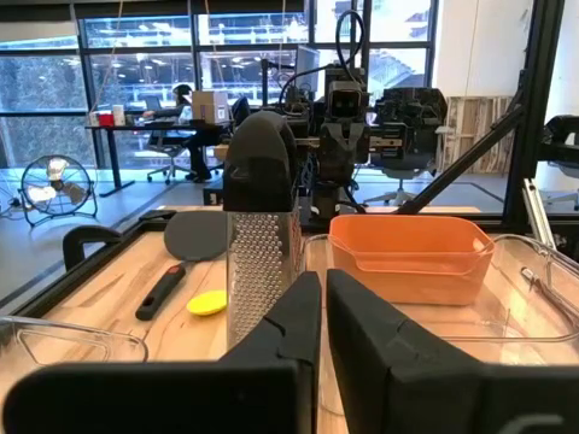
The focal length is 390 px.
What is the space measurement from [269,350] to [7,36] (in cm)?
595.3

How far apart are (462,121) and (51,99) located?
15.788ft

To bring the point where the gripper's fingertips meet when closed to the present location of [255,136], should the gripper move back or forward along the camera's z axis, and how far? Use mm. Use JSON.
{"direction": "forward", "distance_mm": 191}

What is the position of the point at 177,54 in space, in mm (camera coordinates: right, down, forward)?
(-1280, -1858, 4475)

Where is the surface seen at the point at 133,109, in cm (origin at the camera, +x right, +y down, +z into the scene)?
(-180.4, -124.5, 450.2)

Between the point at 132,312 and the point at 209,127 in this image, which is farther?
the point at 209,127

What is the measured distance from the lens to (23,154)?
15.948 feet

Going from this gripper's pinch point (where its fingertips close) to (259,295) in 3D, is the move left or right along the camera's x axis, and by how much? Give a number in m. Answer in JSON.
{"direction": "left", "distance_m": 0.035}

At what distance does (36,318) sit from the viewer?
0.472 m

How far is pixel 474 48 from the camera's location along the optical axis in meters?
4.126

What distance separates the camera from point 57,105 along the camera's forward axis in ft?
15.395

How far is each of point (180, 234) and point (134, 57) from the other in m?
4.566

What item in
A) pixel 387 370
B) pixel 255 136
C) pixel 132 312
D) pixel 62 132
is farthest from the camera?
pixel 62 132

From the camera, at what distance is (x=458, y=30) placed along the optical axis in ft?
13.495

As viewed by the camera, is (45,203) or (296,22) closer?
(45,203)

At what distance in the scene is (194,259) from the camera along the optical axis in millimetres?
639

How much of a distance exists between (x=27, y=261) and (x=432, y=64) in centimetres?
427.4

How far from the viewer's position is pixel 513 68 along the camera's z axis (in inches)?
161.18

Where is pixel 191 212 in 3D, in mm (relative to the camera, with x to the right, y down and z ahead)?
(-182, -8, 725)

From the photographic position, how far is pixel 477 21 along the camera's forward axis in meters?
4.063

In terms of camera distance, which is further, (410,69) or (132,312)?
(410,69)

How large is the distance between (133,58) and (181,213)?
14.834 ft

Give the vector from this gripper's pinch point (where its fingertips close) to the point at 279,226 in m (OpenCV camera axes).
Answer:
(-0.018, -0.013, 0.199)

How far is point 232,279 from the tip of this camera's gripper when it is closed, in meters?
0.228

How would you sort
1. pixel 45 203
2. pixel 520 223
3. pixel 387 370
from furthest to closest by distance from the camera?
1. pixel 45 203
2. pixel 520 223
3. pixel 387 370

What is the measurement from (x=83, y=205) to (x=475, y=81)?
4.208m

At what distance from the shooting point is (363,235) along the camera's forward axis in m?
0.610
